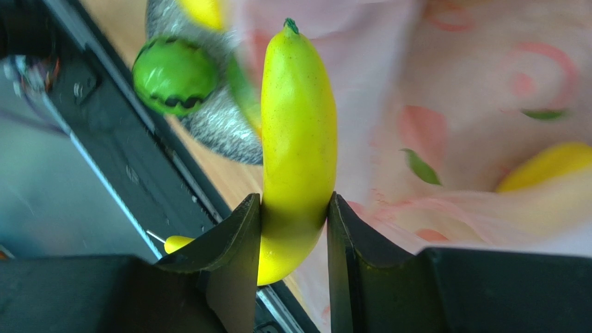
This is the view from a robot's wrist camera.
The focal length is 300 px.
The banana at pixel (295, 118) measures 3.1 centimeters across.
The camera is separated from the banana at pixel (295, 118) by 11.1 centimeters.
